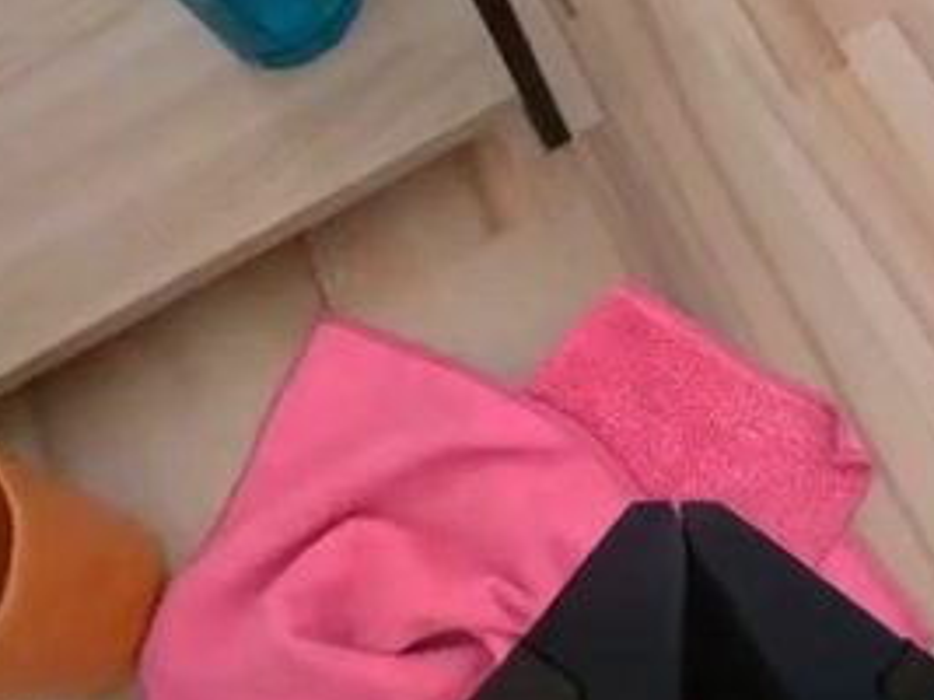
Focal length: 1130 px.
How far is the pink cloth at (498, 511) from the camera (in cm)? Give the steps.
Real span ~ 25.7 cm
Edge pixels: (165, 597), (843, 424)
Apparent span = sqrt((843 - 165)**2 + (597 - 424)**2) = 700 px
Distance from the camera = focal length * real span / apparent span = 1130 * 25.7 / 700 = 41.5 cm
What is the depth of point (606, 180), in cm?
45.8
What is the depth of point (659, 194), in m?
0.451
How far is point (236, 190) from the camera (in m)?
0.441
